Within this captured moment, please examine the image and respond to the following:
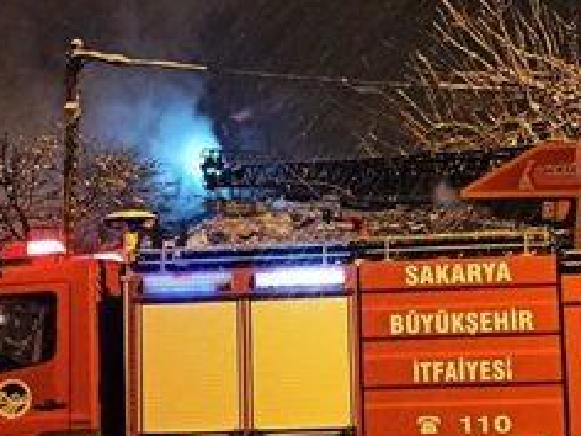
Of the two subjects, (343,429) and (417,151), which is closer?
(343,429)

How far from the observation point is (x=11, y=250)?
10462 millimetres

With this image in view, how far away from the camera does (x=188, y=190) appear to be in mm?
38224

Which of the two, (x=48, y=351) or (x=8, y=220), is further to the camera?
(x=8, y=220)

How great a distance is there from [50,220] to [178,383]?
17.1 metres

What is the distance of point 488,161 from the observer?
1788cm

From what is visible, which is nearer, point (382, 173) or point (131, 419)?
point (131, 419)

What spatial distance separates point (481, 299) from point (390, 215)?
12.4 metres

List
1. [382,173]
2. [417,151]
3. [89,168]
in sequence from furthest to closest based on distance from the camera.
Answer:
[89,168], [382,173], [417,151]

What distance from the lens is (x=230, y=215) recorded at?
2619 cm

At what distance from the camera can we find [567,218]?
9959 millimetres

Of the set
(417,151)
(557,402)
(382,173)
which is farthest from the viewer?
(382,173)

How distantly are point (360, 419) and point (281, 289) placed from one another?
124 centimetres

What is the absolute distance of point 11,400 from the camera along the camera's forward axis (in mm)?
9911

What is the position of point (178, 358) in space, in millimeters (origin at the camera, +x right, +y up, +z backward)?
(-906, -1142, -9625)

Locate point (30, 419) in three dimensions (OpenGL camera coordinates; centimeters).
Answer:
(-213, -166, -980)

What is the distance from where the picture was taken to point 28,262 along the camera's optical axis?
33.8ft

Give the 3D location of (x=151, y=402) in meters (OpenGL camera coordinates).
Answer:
(-1.12, -1.50, -9.60)

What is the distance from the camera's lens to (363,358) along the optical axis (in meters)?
9.26

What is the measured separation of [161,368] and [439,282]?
2385mm

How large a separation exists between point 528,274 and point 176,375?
9.69 ft

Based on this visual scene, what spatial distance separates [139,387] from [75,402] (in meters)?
0.56

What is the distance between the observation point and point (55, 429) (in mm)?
9726
